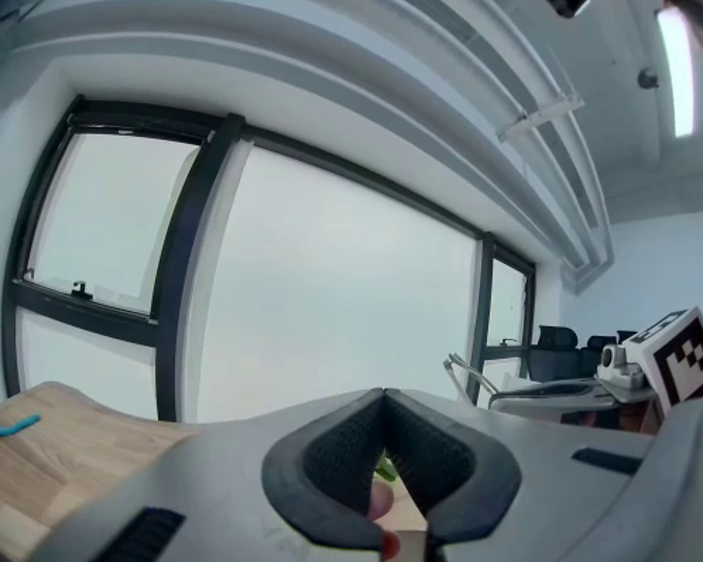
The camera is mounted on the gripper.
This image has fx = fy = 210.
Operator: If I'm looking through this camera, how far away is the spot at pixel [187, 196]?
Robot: Approximately 645 mm
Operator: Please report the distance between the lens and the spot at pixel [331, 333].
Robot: Approximately 937 mm
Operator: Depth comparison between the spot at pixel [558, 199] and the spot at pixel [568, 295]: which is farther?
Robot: The spot at pixel [568, 295]
